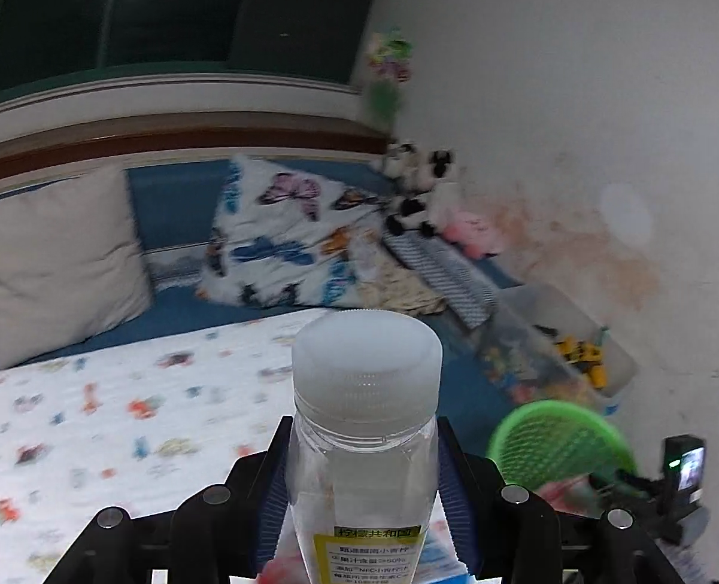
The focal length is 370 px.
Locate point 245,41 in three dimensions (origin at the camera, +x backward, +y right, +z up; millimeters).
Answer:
(-1503, -574, 1300)

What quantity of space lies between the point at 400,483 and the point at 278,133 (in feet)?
4.978

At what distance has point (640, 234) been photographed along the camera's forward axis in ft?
2.664

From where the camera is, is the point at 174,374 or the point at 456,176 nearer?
the point at 174,374

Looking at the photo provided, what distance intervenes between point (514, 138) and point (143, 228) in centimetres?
126.7

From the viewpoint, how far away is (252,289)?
108.5cm

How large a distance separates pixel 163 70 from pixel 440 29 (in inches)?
50.51

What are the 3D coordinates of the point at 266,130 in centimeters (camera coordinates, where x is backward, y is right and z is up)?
(-135.4, -37.1, 65.9)

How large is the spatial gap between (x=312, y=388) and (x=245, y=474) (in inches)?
1.19

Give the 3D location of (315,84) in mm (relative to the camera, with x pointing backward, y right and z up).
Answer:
(-1739, -230, 1119)

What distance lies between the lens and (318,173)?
1.271 metres

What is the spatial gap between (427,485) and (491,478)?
0.017m

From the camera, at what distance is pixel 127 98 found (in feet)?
4.182

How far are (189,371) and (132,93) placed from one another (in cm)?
155.0

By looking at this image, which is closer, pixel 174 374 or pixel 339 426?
pixel 339 426

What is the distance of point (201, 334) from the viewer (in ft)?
1.712

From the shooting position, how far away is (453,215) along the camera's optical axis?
1278mm

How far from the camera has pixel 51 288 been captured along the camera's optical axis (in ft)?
2.451

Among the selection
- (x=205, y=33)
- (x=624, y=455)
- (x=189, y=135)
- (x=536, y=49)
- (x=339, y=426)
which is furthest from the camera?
(x=205, y=33)

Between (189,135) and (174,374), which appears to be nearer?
(174,374)

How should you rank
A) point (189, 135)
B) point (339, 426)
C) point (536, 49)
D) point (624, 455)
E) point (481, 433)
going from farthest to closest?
point (189, 135), point (536, 49), point (481, 433), point (624, 455), point (339, 426)

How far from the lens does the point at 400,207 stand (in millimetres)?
1384

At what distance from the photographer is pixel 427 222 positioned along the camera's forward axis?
1.291 meters
